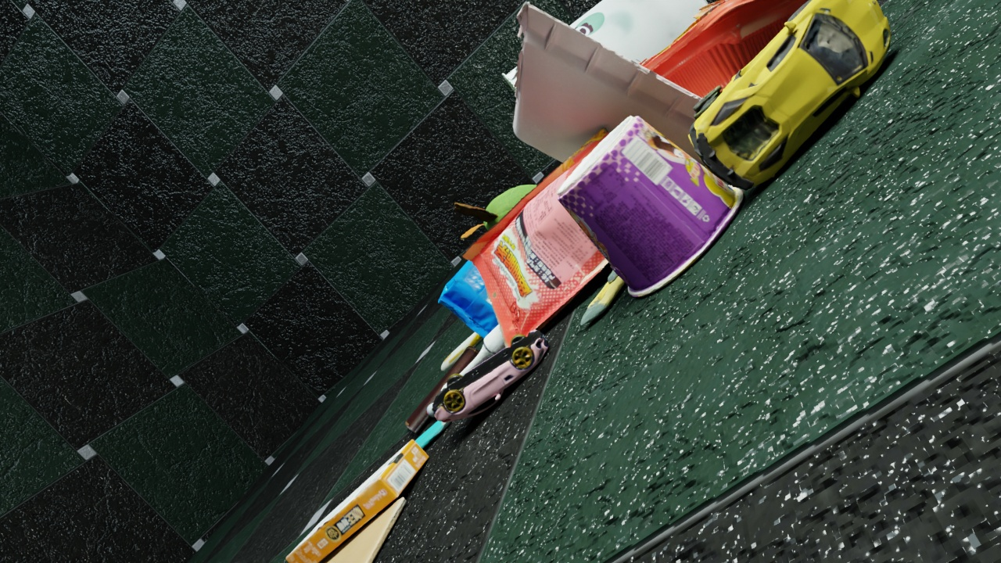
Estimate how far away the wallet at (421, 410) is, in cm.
87.3
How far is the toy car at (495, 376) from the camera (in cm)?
64.4
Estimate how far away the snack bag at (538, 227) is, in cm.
68.7
